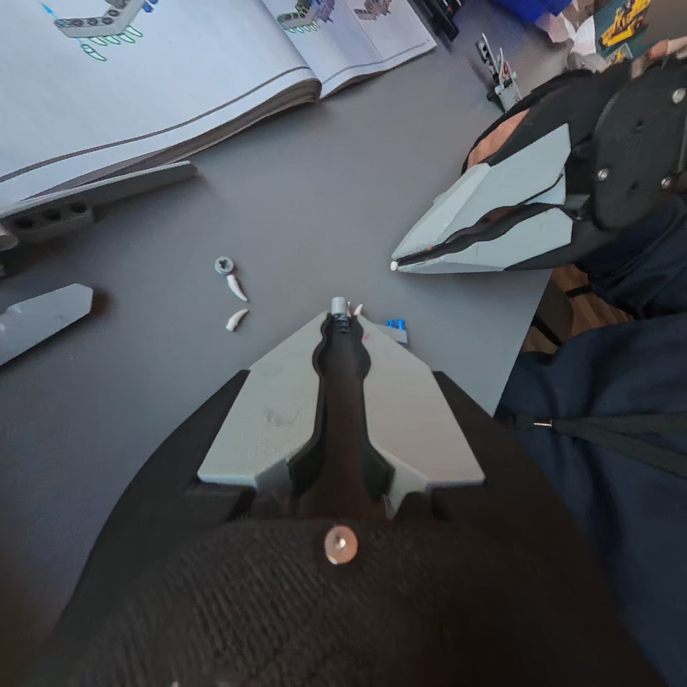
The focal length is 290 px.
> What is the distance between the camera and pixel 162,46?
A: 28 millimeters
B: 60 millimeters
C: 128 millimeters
C: 128 millimeters
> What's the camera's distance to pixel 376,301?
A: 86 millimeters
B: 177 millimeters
B: 177 millimeters
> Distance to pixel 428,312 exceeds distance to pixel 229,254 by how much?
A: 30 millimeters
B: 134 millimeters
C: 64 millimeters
C: 64 millimeters
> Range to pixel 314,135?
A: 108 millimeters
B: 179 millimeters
B: 179 millimeters
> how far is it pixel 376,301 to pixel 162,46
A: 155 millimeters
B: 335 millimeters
A: 155 millimeters
